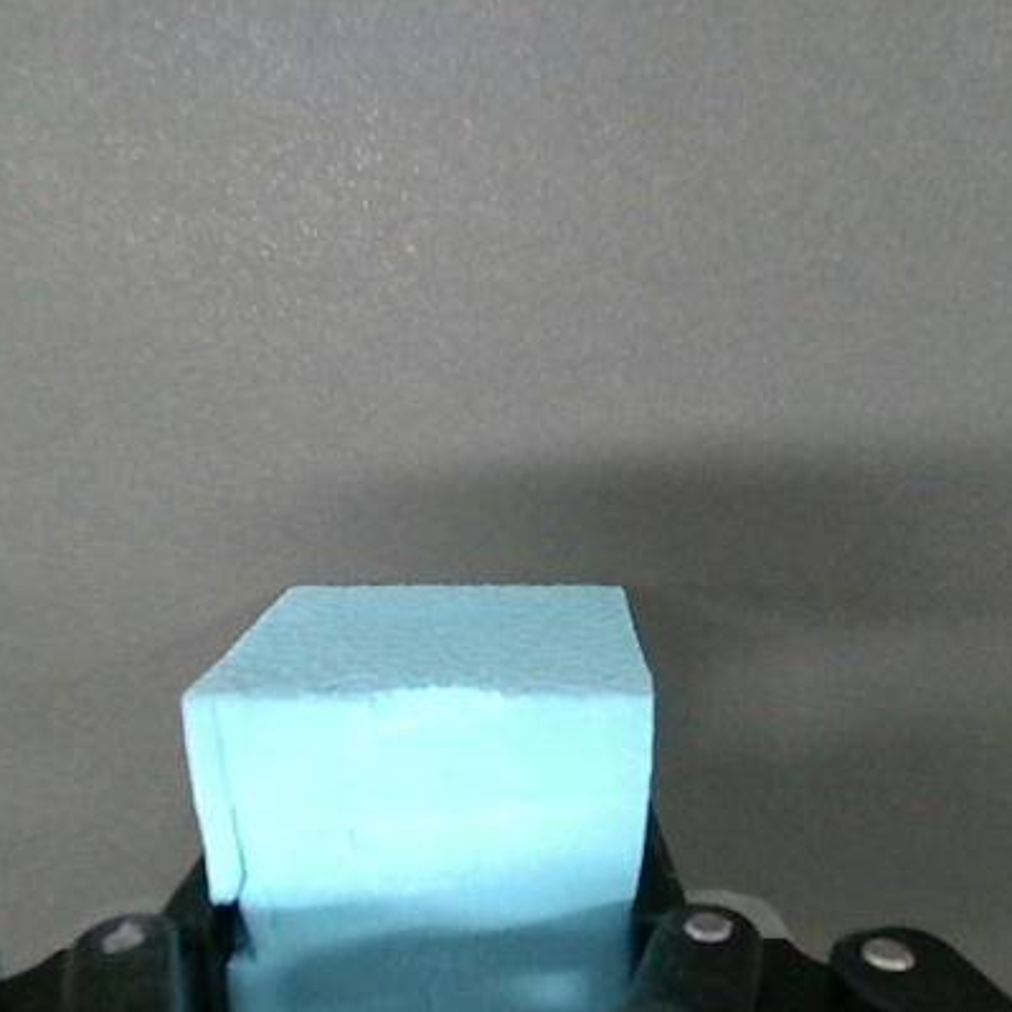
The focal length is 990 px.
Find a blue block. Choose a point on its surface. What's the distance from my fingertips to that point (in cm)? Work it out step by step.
Where the fingertips would meet: pixel (445, 887), depth: about 16.4 cm
Blue block: pixel (424, 757), depth: about 11.9 cm
Forward = object depth - fingertip depth = 11.9 - 16.4 = -4.5 cm
Right of the fingertips: about 0.0 cm
Down from the fingertips: about -3.3 cm
Straight-line distance = sqrt(forward^2 + right^2 + down^2) = sqrt((-4.5)^2 + 0.0^2 + (-3.3)^2) = 5.6 cm
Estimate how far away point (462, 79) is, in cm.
15.8
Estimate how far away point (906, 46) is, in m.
0.154
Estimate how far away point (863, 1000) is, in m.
0.102
